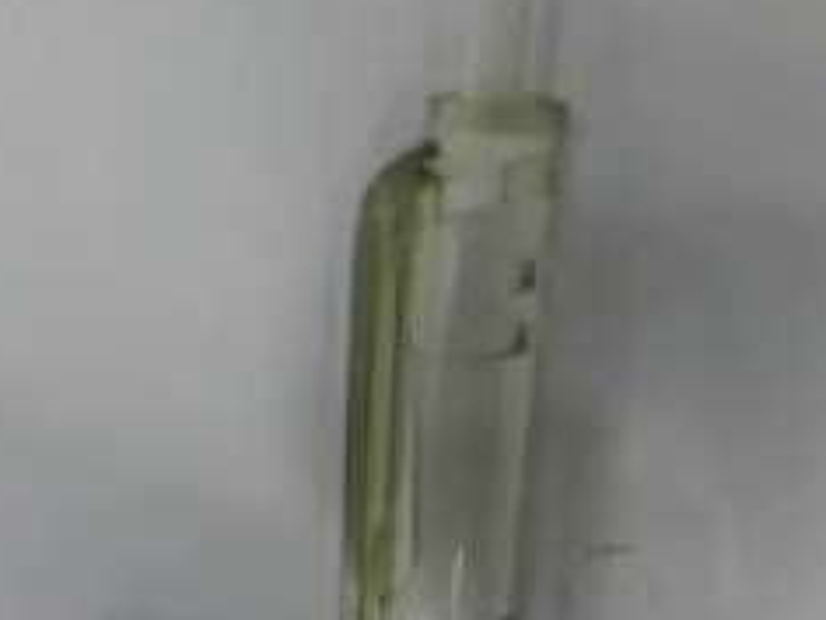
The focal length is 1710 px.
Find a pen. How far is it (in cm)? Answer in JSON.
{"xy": [460, 218], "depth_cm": 13.0}
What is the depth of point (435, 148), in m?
0.131
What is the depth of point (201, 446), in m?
0.147
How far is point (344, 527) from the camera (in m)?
0.143
